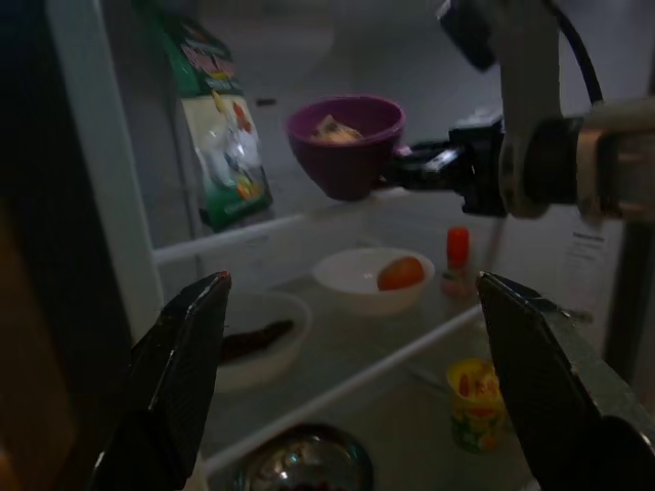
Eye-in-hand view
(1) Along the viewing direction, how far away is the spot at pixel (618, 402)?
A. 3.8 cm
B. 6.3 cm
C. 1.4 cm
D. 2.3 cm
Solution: B
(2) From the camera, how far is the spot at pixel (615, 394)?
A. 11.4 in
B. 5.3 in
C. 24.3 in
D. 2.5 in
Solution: D
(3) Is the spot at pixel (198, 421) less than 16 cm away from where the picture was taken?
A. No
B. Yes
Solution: B
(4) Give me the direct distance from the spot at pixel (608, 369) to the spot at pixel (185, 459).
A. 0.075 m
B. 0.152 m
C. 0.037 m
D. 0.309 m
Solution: A
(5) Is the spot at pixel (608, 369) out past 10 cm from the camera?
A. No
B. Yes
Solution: A
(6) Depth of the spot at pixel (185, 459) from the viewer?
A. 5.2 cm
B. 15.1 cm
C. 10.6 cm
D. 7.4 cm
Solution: D
